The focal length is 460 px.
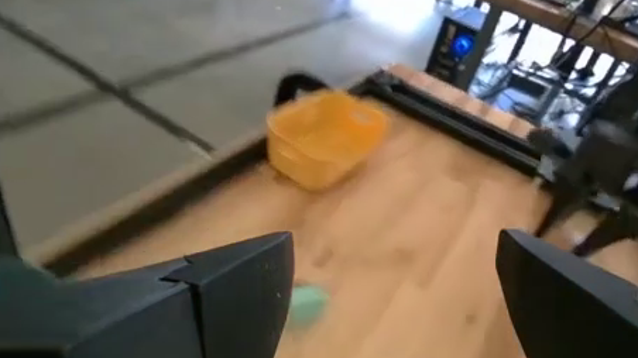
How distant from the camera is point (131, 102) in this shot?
6.837ft

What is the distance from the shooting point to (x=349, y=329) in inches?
16.26

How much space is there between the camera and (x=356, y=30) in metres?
3.407

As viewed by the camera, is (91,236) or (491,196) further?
(491,196)

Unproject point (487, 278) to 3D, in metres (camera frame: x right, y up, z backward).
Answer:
(0.188, -0.111, -0.496)

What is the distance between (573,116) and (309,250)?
288.9cm

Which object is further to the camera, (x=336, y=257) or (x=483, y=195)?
(x=483, y=195)

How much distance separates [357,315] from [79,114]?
1855 millimetres

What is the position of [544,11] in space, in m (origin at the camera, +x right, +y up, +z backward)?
(0.888, 0.659, -1.721)

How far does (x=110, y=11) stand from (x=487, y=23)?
2.141 metres

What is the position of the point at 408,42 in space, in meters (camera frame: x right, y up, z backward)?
(0.689, 1.041, -3.437)

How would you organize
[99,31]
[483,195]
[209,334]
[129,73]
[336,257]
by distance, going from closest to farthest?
[209,334]
[336,257]
[483,195]
[129,73]
[99,31]

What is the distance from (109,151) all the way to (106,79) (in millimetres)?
555

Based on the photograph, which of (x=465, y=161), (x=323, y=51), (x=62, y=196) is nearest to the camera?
(x=465, y=161)

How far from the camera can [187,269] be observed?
0.237 feet

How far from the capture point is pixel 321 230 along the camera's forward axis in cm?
50.3

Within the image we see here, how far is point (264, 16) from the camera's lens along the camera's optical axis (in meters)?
3.236

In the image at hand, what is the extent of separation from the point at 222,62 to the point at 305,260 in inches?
90.05

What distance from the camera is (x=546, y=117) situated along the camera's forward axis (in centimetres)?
273.1

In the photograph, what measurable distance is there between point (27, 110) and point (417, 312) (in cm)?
194.7

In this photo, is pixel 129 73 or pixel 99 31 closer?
pixel 129 73

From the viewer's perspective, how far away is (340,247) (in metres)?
0.490

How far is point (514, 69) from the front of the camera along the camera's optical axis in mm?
2927
